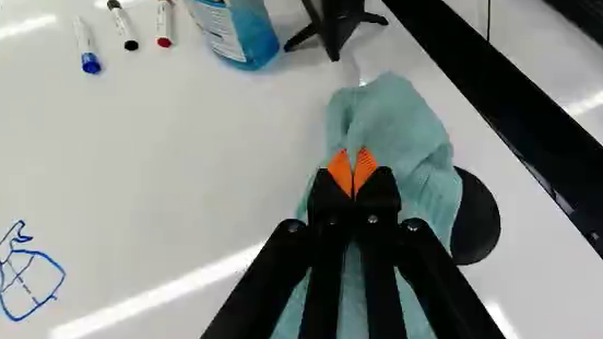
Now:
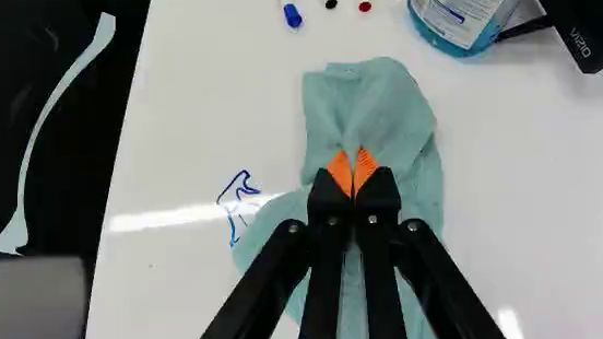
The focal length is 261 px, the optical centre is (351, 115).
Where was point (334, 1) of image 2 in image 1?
[134, 43]
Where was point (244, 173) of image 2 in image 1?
[20, 223]
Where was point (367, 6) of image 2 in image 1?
[166, 42]
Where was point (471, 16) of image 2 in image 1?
[223, 33]
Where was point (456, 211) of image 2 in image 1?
[226, 209]
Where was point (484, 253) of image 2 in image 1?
[248, 242]
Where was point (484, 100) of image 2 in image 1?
[269, 102]
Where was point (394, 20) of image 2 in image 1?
[195, 49]
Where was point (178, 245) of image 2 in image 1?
out of view
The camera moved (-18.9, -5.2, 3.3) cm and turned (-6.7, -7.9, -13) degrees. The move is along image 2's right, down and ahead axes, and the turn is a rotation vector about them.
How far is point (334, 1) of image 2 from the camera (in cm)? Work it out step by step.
In image 1: (134, 43)
Lens distortion: small
With the camera's turn undone = (134, 43) rotated by (6.7, 7.9, 13) degrees = (203, -24)
Shift in x = 203 - 334 = -131 px
Pixels from centre = 203 - 351 = -148 px
Depth = (focal length * move right - pixels from centre * move ahead) / shift = (261 * (-18.9) - (-148) * 3.3) / (-131) = (-4932.9 - (-488.4)) / (-131) = -4444.5 / (-131) = 33.9 cm
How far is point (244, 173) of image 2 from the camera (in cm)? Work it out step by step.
In image 1: (20, 223)
Lens distortion: too large to triangulate
Depth by eye ≈ 24.6 cm
